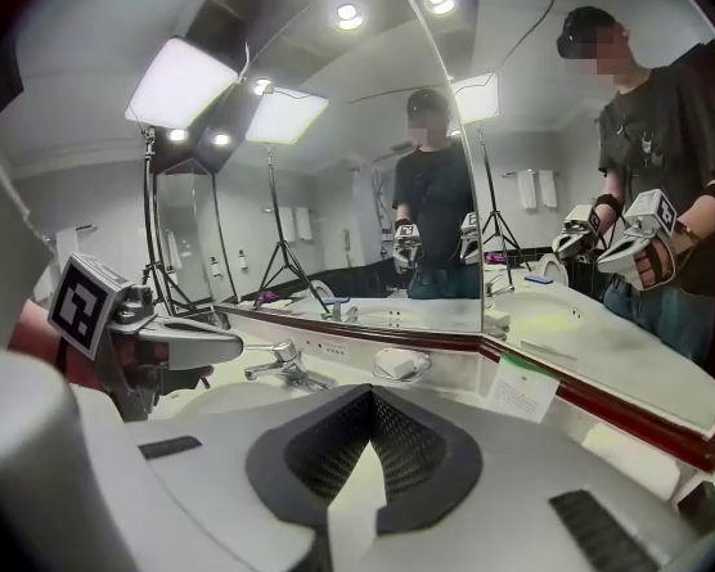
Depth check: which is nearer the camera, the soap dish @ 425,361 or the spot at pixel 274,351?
The soap dish @ 425,361.
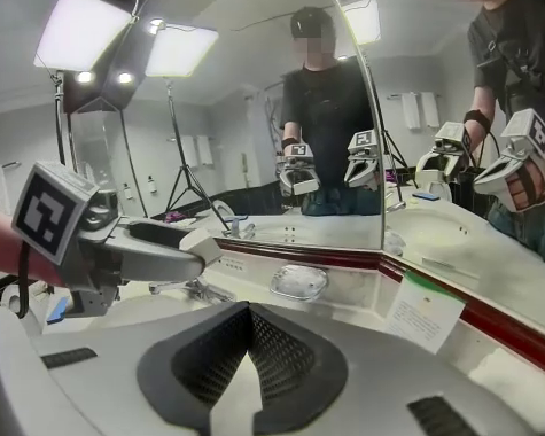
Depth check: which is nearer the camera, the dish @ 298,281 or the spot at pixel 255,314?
The spot at pixel 255,314.
